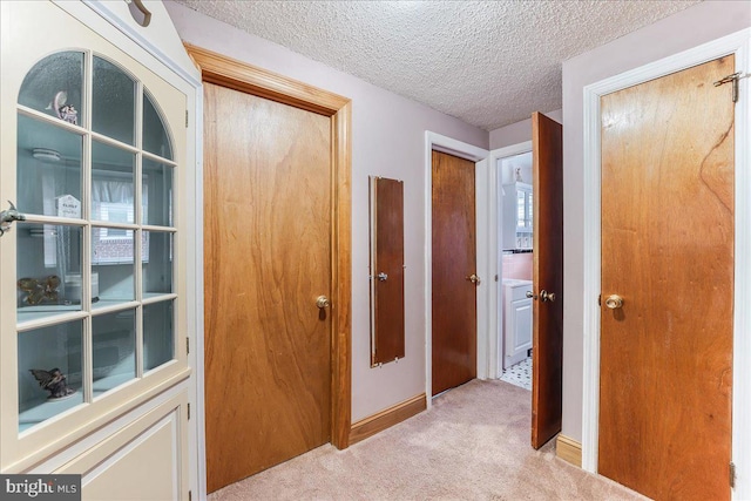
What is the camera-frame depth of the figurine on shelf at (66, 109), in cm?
94.3
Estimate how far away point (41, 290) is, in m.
0.923
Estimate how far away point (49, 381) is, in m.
0.953
